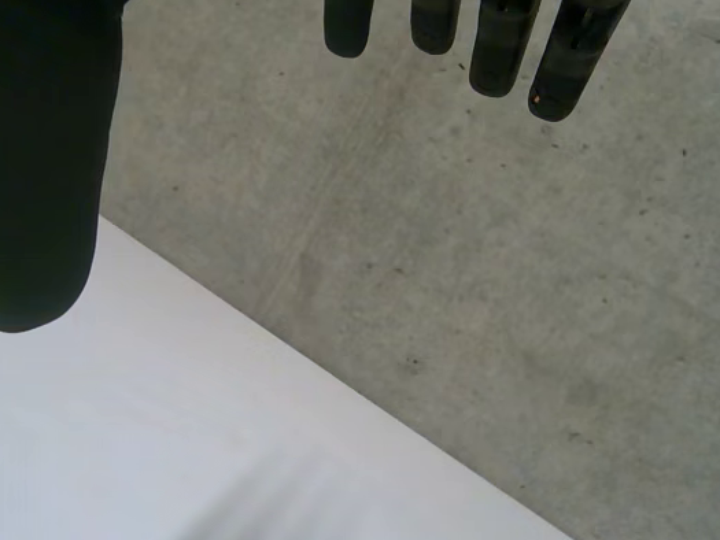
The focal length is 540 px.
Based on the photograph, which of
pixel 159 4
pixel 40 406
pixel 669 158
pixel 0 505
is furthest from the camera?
pixel 159 4

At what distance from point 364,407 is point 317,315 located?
13.5 centimetres

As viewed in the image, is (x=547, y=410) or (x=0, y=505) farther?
(x=547, y=410)

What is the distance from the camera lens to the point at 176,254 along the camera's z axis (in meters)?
0.785

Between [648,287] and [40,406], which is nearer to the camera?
[40,406]

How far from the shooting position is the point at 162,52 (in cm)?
76.5

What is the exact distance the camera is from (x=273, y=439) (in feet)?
1.700

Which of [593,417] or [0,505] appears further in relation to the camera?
[593,417]

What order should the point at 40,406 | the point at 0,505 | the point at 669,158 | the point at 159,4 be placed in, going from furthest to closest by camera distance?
the point at 159,4
the point at 669,158
the point at 40,406
the point at 0,505

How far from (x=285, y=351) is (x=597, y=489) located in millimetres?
408

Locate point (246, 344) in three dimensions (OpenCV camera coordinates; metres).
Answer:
(-0.143, 0.093, 0.674)

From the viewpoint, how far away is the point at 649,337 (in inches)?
24.76

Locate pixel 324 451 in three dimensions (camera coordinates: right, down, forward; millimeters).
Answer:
(-36, 181, 546)

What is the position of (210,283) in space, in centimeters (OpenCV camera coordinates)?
(-21.7, 1.9, 77.3)

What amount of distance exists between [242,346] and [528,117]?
0.442 metres

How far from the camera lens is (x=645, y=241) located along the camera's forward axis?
621 mm

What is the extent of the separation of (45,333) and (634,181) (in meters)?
0.632

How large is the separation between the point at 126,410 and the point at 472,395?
0.414 metres

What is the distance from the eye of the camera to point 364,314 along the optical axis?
2.351 ft

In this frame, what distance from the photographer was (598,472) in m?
0.656

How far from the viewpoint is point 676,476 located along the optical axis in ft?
2.082

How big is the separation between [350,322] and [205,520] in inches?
14.57

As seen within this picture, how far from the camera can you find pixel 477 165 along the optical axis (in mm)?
662
